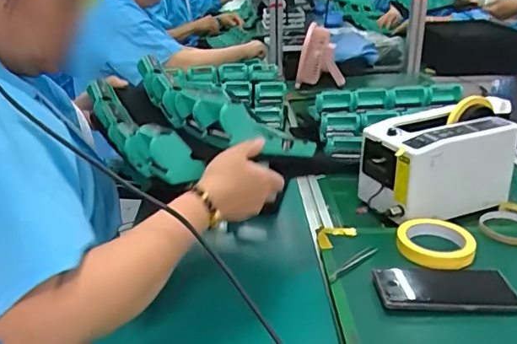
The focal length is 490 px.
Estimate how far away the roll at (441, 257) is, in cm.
71.8
